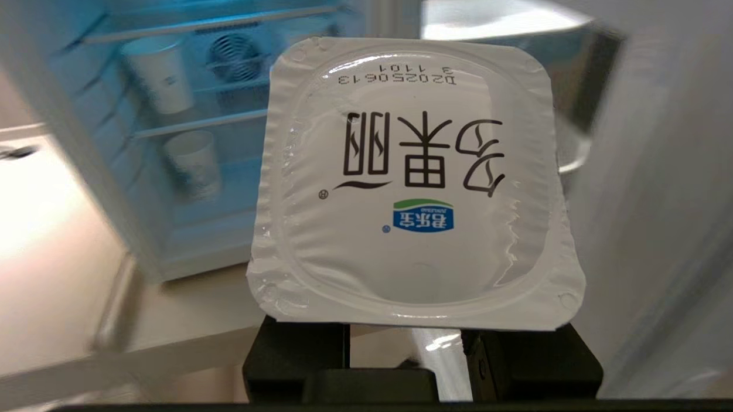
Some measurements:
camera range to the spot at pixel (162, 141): 56.3 centimeters
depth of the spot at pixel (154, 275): 53.7 centimeters
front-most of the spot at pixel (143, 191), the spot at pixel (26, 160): The spot at pixel (143, 191)
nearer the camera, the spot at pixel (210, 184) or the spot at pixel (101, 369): The spot at pixel (101, 369)
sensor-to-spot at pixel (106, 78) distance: 44.9 centimeters
